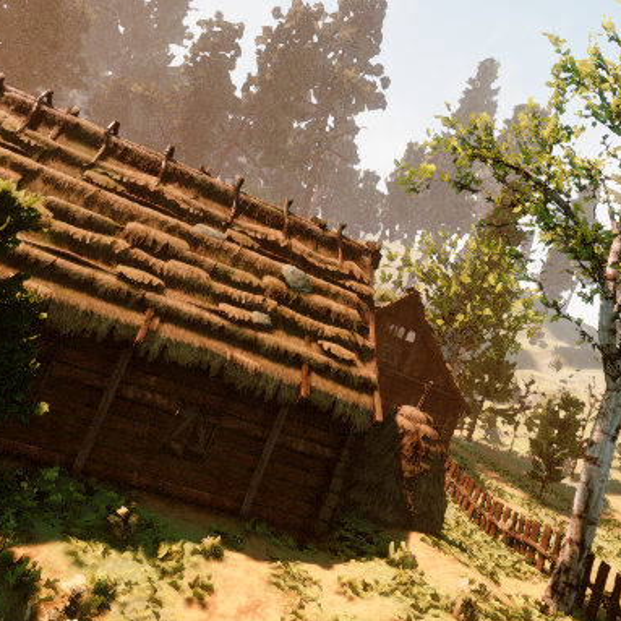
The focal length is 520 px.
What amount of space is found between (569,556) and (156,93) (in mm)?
68679

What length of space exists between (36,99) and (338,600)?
14.3 meters

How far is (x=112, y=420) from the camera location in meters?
12.2

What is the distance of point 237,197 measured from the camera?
15.6 meters

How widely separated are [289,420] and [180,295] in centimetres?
412

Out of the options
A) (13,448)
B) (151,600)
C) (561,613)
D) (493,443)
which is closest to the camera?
(151,600)

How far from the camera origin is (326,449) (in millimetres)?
13796

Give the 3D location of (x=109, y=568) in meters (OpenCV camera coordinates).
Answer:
(-3.68, 4.62, 10.20)

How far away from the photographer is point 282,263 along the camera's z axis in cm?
1522

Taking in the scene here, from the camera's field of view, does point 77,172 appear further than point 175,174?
No

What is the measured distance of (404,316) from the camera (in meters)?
28.0

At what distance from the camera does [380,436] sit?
1580cm

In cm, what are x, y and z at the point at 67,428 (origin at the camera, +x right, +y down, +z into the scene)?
(-539, 253, 1194)

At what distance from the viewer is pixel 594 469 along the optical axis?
1344 cm

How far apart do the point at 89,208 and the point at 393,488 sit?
1099 centimetres

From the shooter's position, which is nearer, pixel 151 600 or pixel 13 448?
pixel 151 600

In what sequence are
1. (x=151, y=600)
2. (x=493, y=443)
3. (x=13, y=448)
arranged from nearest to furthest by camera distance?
(x=151, y=600) → (x=13, y=448) → (x=493, y=443)

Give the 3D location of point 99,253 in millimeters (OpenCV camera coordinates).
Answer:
(-5038, -1416, 12339)

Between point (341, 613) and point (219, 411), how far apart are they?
490 cm

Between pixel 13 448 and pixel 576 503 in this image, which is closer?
pixel 13 448

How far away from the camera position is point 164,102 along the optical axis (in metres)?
73.1

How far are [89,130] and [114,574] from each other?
11.0 m

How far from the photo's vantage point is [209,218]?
14.8 meters
